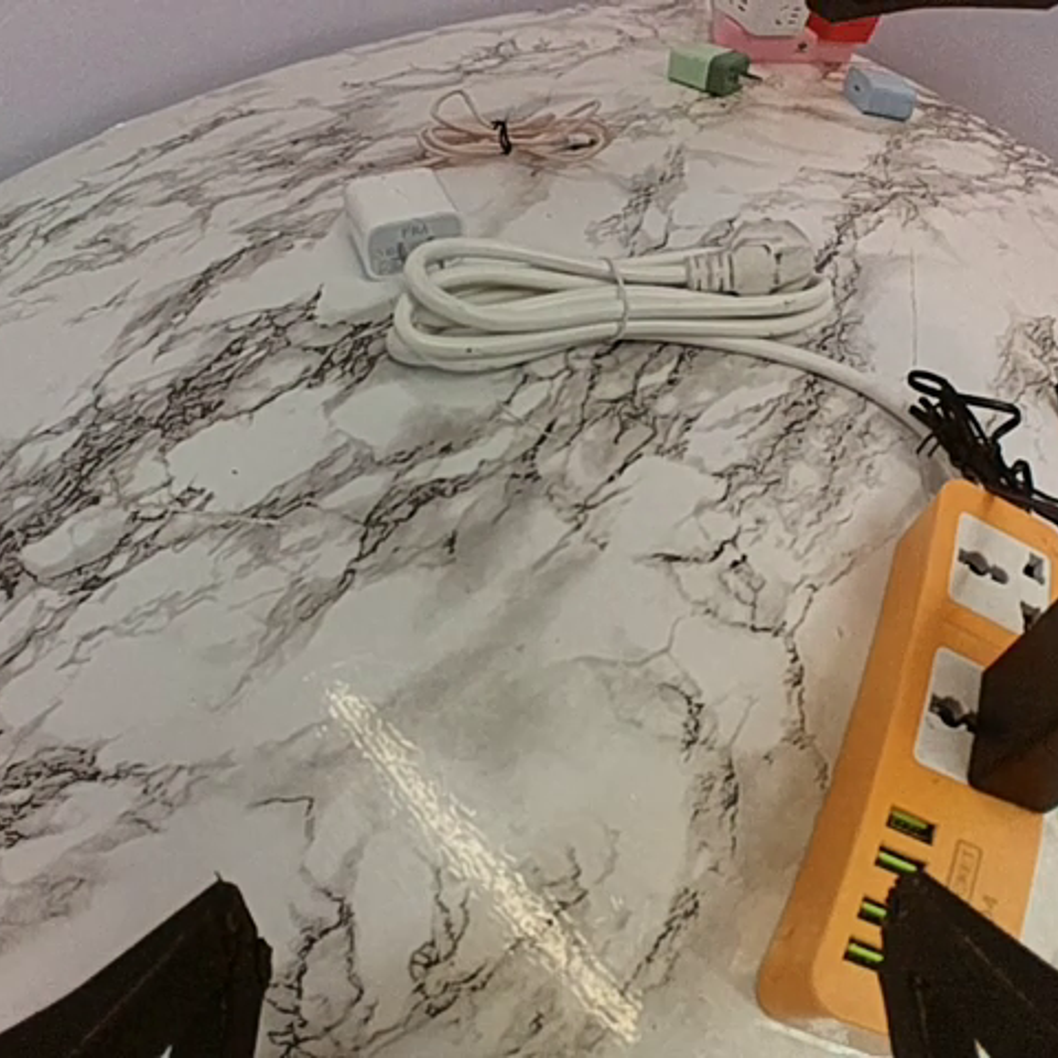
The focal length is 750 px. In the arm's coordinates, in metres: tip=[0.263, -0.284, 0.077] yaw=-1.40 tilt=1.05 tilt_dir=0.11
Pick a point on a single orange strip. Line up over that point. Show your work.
Single orange strip: at (924, 748)
Going straight down, the gripper lands at: (540, 961)
Error right in the image ≈ 0.087 m
Error up in the image ≈ 0.040 m
Image right, in the arm's axes = (cos(yaw), sin(yaw)) = (cos(-1.40), sin(-1.40)) = (0.170, -0.985)
Image up, in the arm's axes = (-sin(yaw), cos(yaw)) = (0.985, 0.170)
Move = error right × image right + error up × image up = 0.087 × (0.170, -0.985) + 0.040 × (0.985, 0.170) = (0.054, -0.079) m
Target = tip + move = (0.263, -0.284) + (0.054, -0.079) = (0.317, -0.363) m
Length of the move = √(0.054² + (-0.079)²) = 0.096 m
Lined up to begin with (within 0.02 m)? 0.096 ≥ 0.02, so no
